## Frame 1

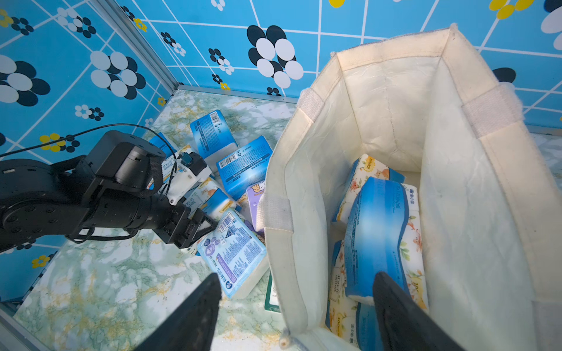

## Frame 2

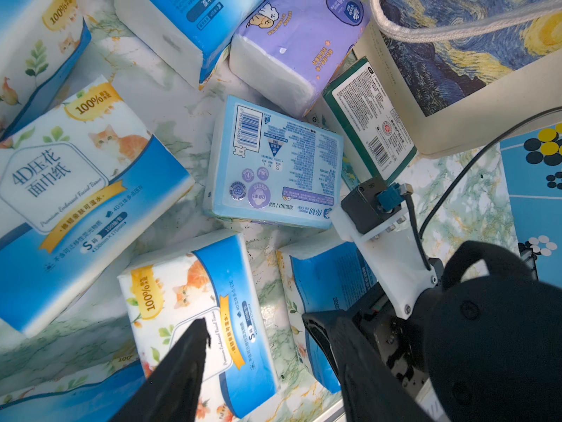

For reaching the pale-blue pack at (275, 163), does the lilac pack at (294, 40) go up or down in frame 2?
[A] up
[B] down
[B]
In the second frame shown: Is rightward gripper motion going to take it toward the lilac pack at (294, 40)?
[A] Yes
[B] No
[A]
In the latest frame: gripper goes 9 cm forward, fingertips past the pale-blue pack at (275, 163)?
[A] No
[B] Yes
[A]
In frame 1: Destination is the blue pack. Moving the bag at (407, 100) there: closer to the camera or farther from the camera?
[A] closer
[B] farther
[B]
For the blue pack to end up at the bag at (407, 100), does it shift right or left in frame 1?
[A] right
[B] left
[A]
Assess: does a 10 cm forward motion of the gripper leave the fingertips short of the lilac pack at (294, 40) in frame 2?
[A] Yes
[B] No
[A]
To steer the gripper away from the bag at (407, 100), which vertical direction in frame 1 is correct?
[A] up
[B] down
[B]
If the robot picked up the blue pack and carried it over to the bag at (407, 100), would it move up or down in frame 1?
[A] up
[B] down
[A]
